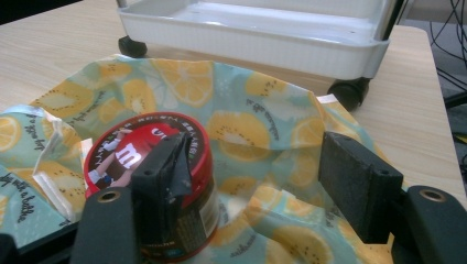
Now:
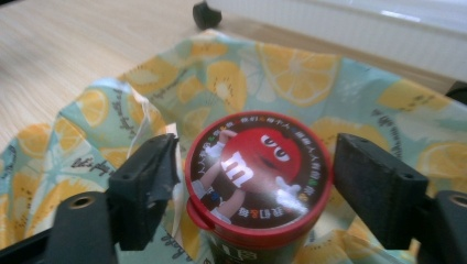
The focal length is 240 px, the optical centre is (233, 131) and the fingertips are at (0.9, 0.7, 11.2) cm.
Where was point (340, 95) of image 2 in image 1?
[218, 91]
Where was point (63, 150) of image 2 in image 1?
out of view
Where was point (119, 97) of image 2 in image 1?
[33, 121]
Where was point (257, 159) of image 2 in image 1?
[145, 146]
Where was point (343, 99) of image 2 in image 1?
[220, 94]
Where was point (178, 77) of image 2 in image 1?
[97, 99]
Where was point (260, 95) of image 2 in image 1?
[166, 103]
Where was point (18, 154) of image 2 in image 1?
out of view
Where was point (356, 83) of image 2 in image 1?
[226, 79]
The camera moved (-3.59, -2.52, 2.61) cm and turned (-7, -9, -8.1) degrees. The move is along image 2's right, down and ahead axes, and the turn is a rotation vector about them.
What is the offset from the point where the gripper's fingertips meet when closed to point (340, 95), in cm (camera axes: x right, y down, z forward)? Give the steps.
Same point in image 1: (218, 91)
Lens distortion: small
Corrected for the turn = (218, 91) rotated by (7, 9, 8.1) degrees = (264, 61)
Shift in x = 264 − 340 = -76 px
Pixels from centre = 264 − 233 = 31 px
Depth = (focal length × move right − pixels from centre × move ahead) / shift = (240 × (-3.59) − 31 × 2.61) / (-76) = (-861.6 − 80.91) / (-76) = -942.51 / (-76) = 12.4 cm
Right of the camera = (x − centre x) × depth / focal length = (340 − 233) × 12.4 / 240 = 5.5 cm
Down from the camera = (y − centre y) × depth / focal length = (95 − 131) × 12.4 / 240 = -1.9 cm
From the fingertips = (right, down, depth) − fingertips = (5.5, -1.9, 12.4) − (0.9, 0.7, 11.2) = (4.6, -2.6, 1.2) cm
Would the fingertips close on that exact spot? no
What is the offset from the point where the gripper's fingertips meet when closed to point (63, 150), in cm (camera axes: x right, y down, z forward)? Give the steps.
Same point in image 1: out of view, so can't triangulate
Depth ≈ 13.1 cm
Right of the camera = (x − centre x) × depth / focal length = (63 − 233) × 13.1 / 240 = -9.3 cm
Down from the camera = (y − centre y) × depth / focal length = (150 − 131) × 13.1 / 240 = 1.0 cm
From the fingertips = (right, down, depth) − fingertips = (-9.3, 1.0, 13.1) − (0.9, 0.7, 11.2) = (-10.2, 0.3, 1.9) cm
Would the fingertips close on that exact spot? no
